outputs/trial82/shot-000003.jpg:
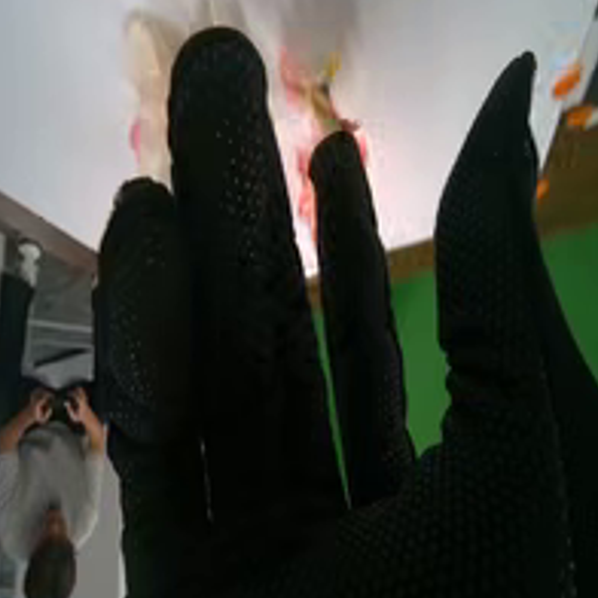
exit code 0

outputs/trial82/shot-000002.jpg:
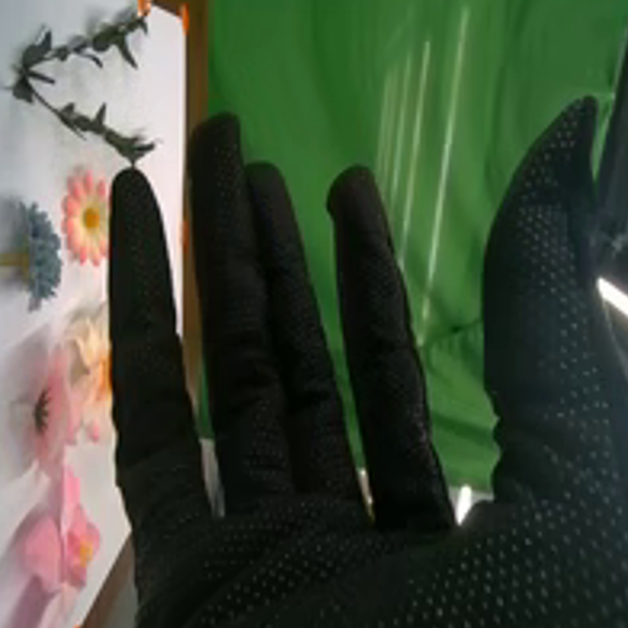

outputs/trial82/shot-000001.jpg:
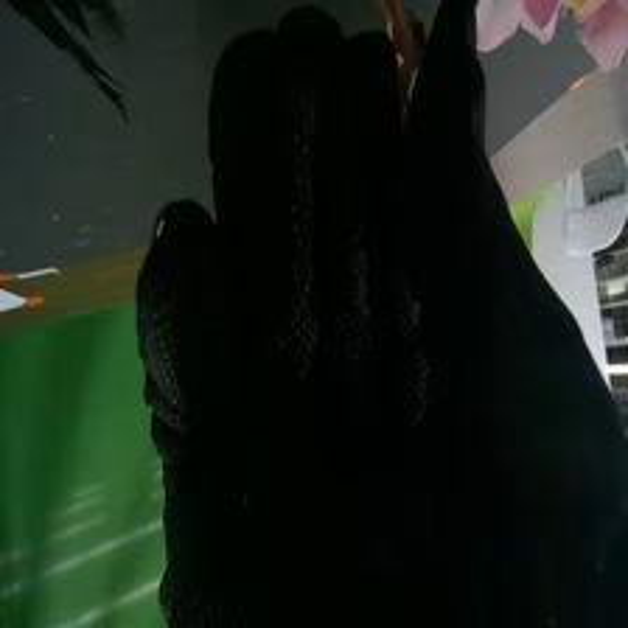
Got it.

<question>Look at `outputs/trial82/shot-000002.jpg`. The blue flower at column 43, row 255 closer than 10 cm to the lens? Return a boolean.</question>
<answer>false</answer>
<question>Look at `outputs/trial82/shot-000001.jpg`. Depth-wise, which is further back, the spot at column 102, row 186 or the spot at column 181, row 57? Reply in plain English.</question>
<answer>The spot at column 102, row 186 is further away.</answer>
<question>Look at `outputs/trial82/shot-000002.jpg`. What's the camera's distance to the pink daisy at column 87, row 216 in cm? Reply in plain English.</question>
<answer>Approximately 27.6 cm.</answer>
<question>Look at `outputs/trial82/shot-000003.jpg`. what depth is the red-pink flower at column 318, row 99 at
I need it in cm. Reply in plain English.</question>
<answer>It's about 16.9 cm away.</answer>
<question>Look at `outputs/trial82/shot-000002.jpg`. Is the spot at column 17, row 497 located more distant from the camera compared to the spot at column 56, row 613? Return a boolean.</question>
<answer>false</answer>
